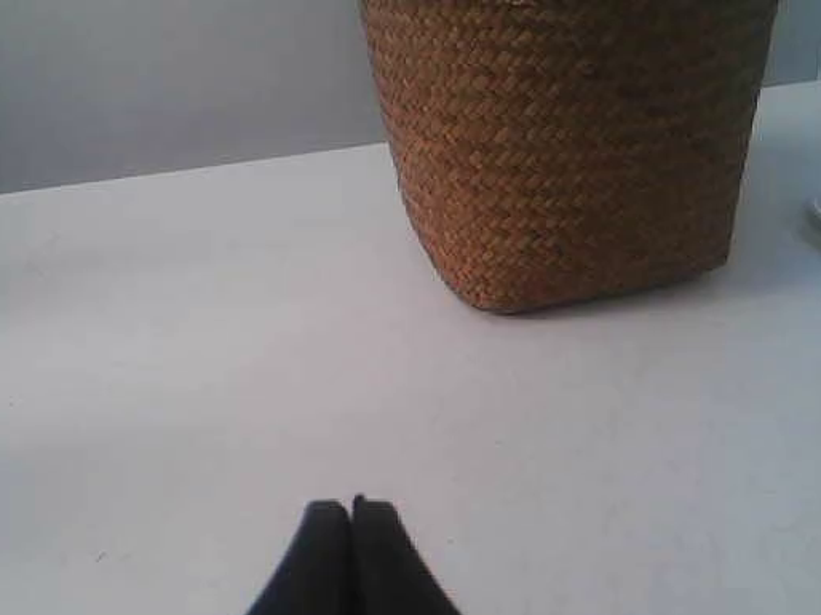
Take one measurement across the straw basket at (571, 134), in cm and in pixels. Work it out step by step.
True size ≈ 19.1 cm
Opposite edges: (393, 155), (745, 155)
Size in pixels = 745 − 393 = 352 px
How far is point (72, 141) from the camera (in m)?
0.975
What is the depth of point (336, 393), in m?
0.410
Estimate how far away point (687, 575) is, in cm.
29.7
